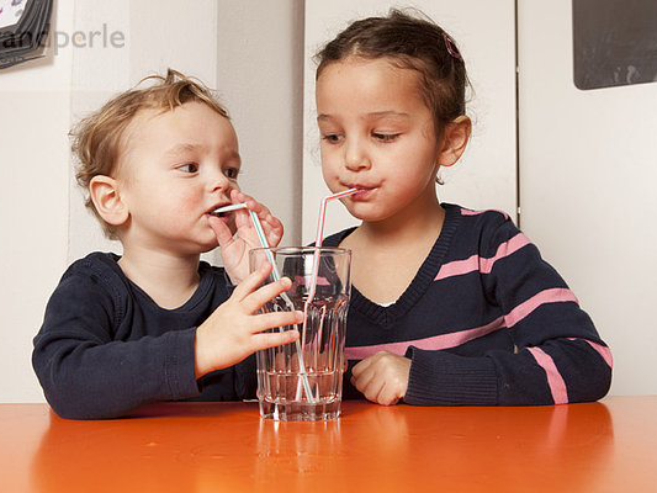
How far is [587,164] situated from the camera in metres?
2.05

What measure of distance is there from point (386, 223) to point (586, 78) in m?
1.05

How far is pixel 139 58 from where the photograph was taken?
152 cm

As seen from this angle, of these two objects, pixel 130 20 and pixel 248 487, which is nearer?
pixel 248 487

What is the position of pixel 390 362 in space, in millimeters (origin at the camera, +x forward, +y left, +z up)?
(886, -75, -143)

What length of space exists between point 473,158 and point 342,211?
412mm

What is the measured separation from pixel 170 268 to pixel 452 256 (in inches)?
18.7

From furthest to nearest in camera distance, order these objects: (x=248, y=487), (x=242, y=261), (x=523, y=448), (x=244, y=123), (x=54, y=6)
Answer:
(x=244, y=123) > (x=54, y=6) > (x=242, y=261) > (x=523, y=448) > (x=248, y=487)

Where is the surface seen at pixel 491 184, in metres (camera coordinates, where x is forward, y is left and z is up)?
(2.09, -0.47, 0.18)

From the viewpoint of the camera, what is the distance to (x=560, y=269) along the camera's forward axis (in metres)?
2.07

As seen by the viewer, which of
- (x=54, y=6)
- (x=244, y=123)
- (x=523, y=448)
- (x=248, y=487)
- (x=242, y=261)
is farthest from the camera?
(x=244, y=123)

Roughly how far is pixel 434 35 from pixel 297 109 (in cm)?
95

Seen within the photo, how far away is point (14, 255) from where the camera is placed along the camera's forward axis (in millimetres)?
1512

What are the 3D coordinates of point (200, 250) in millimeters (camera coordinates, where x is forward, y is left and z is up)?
(1126, 201, -7)

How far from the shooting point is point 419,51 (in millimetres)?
1249

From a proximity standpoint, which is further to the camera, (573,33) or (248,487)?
(573,33)

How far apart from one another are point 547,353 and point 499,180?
1185mm

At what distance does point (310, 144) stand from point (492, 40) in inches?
23.8

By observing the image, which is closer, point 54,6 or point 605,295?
point 54,6

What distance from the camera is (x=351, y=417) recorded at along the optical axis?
72cm

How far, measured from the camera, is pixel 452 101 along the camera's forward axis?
50.9 inches

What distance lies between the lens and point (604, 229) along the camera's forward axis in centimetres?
203

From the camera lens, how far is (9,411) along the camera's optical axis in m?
0.76
